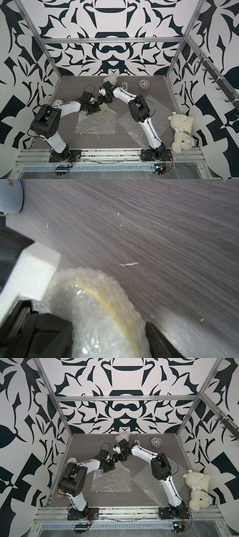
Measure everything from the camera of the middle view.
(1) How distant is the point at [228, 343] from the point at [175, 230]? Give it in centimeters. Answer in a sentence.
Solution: The distance separating the point at [175, 230] and the point at [228, 343] is roughly 9.8 cm.
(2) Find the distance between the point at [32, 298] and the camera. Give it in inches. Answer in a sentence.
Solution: The distance between the lens and the point at [32, 298] is 2.5 in.
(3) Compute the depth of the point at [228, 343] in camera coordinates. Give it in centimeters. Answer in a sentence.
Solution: From where the picture was taken, the point at [228, 343] is about 9.1 cm away.
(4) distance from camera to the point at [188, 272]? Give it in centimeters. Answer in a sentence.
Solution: From where the picture was taken, the point at [188, 272] is about 9.6 cm away.
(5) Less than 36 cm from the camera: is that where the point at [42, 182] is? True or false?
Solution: True.
